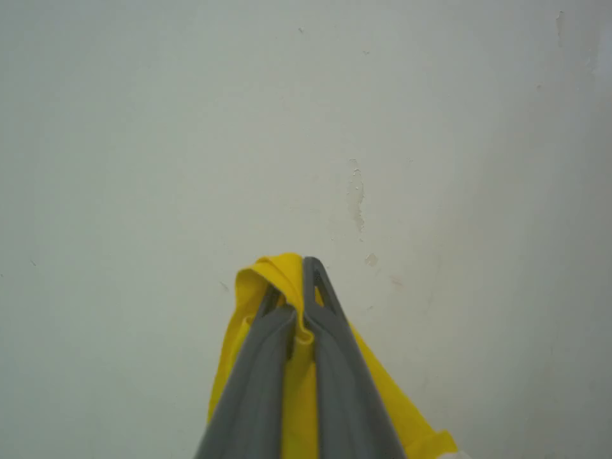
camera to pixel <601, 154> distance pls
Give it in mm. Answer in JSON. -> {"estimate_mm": 452}
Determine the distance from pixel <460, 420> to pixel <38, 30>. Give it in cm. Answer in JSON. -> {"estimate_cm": 69.6}
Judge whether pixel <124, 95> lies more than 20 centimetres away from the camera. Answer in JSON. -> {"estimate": true}
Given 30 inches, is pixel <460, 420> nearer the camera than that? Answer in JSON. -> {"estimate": true}
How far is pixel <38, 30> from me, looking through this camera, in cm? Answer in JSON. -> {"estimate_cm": 33.3}
